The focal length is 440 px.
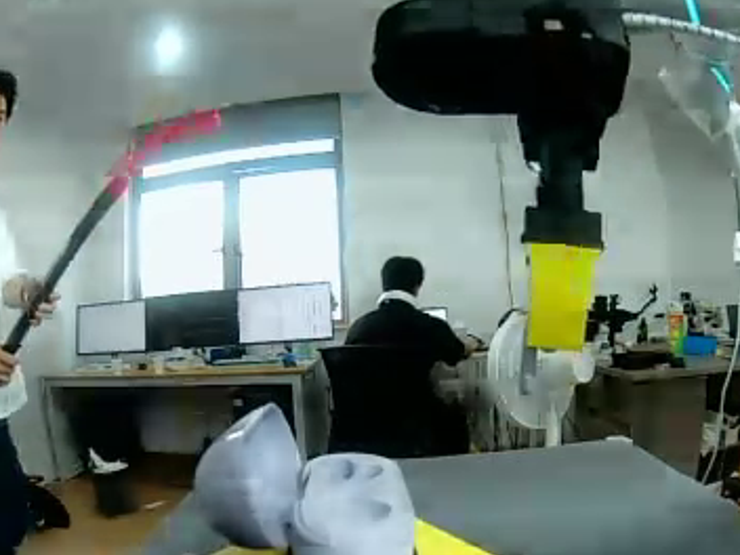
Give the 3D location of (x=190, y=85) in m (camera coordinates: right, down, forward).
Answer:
(-1.175, -1.352, 2.632)

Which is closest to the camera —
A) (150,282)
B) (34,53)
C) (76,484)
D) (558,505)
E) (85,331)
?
(558,505)

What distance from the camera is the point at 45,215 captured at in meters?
2.353

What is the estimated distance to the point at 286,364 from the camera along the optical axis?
2.192 m

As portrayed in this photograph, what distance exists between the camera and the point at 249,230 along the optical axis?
10.114 feet

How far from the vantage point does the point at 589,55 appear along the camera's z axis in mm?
145

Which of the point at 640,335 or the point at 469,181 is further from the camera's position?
the point at 469,181

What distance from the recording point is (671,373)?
1273 millimetres

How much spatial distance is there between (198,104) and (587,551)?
3.294m

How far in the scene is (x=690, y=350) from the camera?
1.725m

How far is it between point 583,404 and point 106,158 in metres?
3.614

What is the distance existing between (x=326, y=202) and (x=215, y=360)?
1.331m

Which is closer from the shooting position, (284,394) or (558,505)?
(558,505)

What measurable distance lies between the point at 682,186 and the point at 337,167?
2.539 m

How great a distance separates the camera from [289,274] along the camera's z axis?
3016 mm

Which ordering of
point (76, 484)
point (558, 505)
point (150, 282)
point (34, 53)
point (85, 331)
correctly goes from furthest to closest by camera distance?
point (150, 282) → point (85, 331) → point (76, 484) → point (34, 53) → point (558, 505)

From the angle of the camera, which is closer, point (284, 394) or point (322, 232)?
point (284, 394)

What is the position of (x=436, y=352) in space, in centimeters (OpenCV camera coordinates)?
(27.8, 30.7, 181.7)

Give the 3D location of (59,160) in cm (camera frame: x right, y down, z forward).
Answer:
(-214.0, -93.1, 249.7)

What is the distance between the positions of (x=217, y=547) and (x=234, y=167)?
121.89 inches

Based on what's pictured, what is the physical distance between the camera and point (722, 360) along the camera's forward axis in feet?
4.722

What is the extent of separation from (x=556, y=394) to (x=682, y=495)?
0.717m

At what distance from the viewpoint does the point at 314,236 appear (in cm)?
303.6
